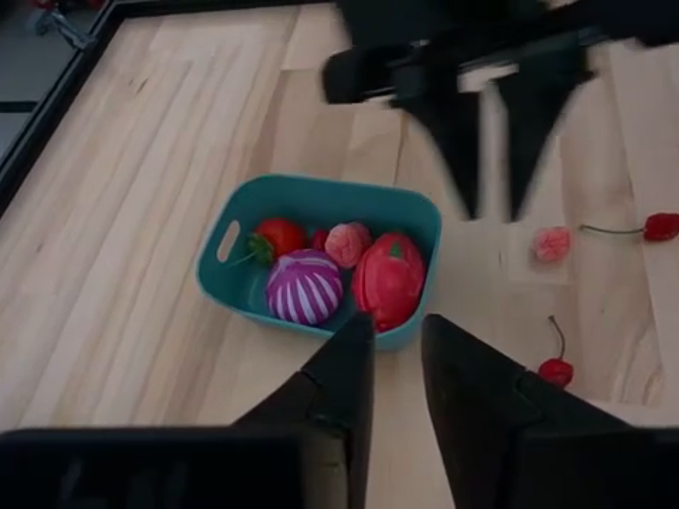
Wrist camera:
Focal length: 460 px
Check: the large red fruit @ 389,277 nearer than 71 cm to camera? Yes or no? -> yes
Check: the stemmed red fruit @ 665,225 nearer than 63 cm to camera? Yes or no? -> yes
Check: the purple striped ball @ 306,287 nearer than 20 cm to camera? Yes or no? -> no
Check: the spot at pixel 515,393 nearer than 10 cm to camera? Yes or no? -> yes
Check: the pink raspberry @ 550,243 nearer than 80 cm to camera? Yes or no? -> yes
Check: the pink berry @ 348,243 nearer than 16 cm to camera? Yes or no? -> no
